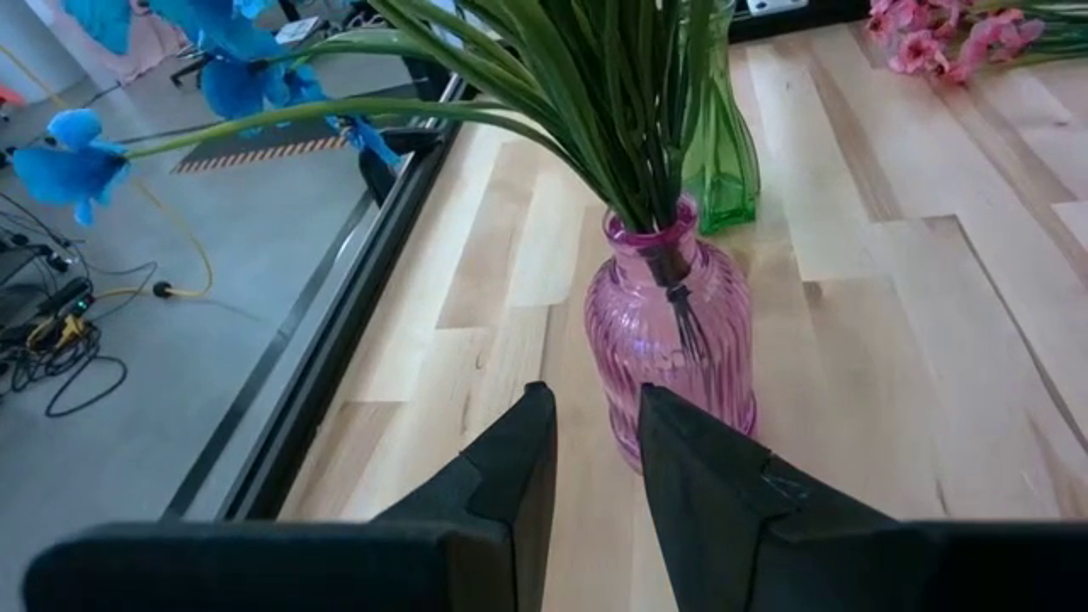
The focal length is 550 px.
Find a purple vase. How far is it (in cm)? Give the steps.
Position in the image: (667, 298)
Edges: (593, 351), (749, 309)
Size in the image = sqrt((749 - 593)^2 + (351 - 309)^2) = 162 px
Actual size: about 5.8 cm
Depth = focal length * actual size / size in the image = 550 * 5.8 / 162 = 19.7 cm
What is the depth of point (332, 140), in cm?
277.6
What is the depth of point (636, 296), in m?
0.19
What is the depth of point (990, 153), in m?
0.33
